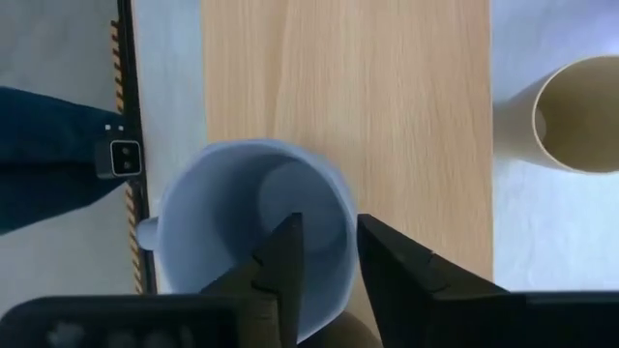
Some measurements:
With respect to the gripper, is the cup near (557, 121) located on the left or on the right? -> Right
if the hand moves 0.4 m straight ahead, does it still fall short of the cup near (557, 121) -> Nope
